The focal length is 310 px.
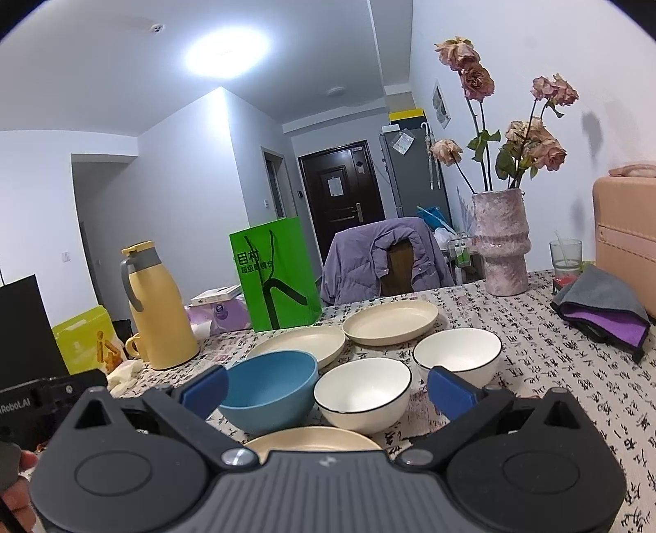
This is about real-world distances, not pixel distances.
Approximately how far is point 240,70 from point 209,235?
6.133ft

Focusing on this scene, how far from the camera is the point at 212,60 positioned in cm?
211.5

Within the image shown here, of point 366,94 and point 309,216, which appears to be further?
point 309,216

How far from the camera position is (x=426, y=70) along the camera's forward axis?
206.8cm

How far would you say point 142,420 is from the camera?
7.5 centimetres

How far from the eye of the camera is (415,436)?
305 mm

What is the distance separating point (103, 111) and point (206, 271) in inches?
89.77

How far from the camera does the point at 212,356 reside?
2.312ft

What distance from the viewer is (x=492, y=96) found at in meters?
1.060

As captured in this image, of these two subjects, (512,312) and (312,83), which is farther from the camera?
(312,83)

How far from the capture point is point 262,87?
3.020m

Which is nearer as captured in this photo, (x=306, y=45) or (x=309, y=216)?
(x=306, y=45)

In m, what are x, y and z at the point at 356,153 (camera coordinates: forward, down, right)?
(4.756, -2.405, 0.465)

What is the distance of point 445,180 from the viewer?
113.43 inches

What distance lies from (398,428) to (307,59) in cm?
353.8

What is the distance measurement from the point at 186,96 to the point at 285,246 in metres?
3.207

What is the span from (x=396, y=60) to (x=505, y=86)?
235.1 cm

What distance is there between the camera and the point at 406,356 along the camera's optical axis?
50.4 cm

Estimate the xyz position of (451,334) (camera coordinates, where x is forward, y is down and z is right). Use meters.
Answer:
(0.414, 0.056, 0.177)

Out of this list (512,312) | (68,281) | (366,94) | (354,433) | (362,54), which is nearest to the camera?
(354,433)

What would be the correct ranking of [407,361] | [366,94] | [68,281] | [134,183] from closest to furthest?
[407,361], [68,281], [134,183], [366,94]

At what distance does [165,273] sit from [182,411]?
733 mm

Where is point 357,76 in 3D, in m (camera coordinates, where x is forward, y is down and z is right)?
(3.206, -2.851, 0.374)
